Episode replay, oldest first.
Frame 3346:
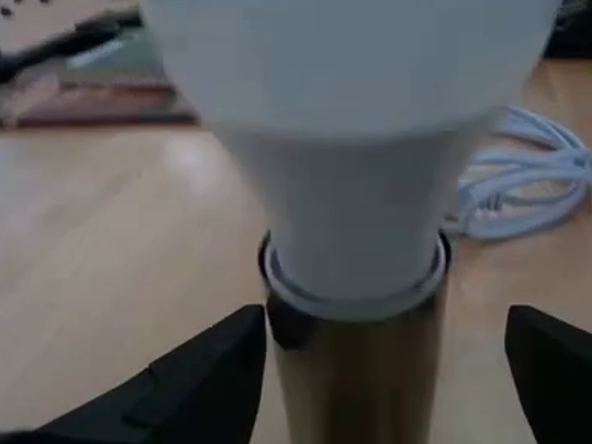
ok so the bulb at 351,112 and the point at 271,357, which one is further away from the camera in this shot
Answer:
The point at 271,357 is further away.
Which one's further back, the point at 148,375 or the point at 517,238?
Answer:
The point at 517,238, I'd say.
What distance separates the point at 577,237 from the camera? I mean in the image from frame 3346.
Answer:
It's 22.3 centimetres away.
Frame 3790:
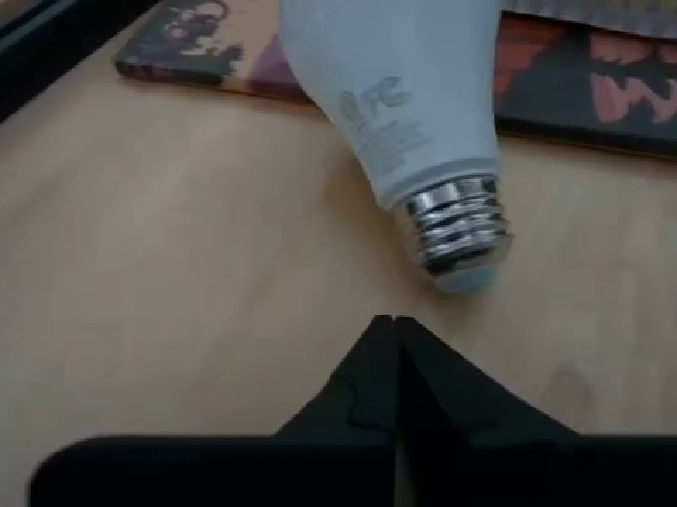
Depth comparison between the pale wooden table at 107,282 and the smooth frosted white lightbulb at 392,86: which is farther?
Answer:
My answer is the pale wooden table.
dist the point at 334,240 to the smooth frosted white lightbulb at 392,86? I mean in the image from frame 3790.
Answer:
Estimated: 4.2 centimetres.
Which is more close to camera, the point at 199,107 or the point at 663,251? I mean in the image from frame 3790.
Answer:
The point at 663,251, it seems.
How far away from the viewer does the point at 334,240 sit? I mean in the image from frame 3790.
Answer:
Roughly 11.9 centimetres from the viewpoint.
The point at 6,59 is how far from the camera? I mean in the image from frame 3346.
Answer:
About 47.4 centimetres from the camera.
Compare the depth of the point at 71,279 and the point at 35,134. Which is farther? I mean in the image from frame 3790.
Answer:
I'd go with the point at 35,134.
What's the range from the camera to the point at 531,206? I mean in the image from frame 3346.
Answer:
Somewhere near 23.7 centimetres.
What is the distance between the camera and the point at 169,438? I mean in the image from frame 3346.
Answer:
6.2 centimetres, roughly.
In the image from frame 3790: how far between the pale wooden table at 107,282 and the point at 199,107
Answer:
About 7.1 centimetres, straight-line.
